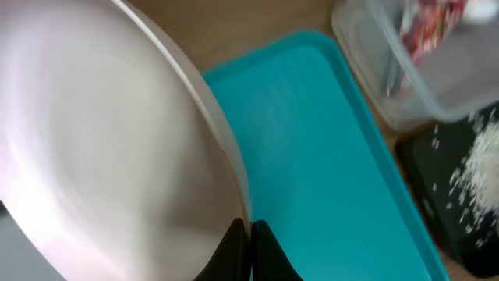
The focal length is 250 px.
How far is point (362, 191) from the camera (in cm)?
33.4
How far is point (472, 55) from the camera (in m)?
0.343
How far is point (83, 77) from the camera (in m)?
0.087
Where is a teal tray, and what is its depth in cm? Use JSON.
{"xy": [331, 200], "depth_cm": 33.3}
